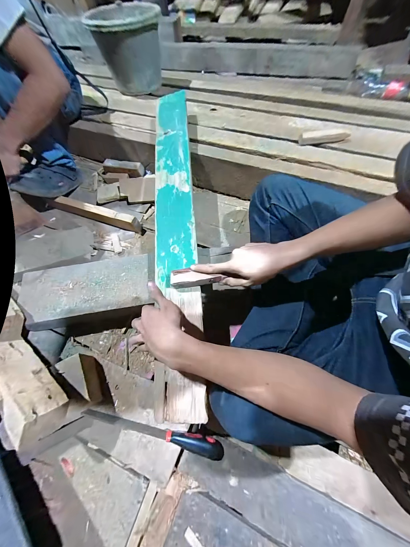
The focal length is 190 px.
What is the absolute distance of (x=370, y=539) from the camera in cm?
33.9

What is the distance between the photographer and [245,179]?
62.8 cm

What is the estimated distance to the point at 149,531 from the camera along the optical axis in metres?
0.363

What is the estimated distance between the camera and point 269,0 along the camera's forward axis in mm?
1403

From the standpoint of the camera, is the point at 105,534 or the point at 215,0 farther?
the point at 215,0

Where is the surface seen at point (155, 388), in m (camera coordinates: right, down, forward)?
(-0.117, 0.272, 0.447)

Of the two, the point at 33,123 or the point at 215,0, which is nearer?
the point at 33,123

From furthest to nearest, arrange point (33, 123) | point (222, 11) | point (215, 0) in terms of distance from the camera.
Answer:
1. point (215, 0)
2. point (222, 11)
3. point (33, 123)

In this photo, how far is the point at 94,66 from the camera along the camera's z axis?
61.35 inches

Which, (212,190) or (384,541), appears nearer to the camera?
(384,541)

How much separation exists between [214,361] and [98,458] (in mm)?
412

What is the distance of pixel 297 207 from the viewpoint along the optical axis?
446 millimetres

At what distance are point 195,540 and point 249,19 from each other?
251.1cm

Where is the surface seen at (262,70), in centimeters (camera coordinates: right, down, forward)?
(34.2, -121.0, 112.5)

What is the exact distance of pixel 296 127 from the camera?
0.660 meters

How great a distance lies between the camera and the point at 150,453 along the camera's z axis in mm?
401

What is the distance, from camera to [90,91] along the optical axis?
34.57 inches

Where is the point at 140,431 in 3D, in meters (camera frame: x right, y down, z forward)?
(-0.140, 0.342, 0.408)

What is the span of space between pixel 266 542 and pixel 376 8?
2792 millimetres

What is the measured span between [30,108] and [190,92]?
633 mm

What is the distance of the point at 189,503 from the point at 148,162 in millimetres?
983

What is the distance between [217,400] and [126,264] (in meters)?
0.386

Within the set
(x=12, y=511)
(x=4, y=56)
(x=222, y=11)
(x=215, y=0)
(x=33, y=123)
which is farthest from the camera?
(x=215, y=0)
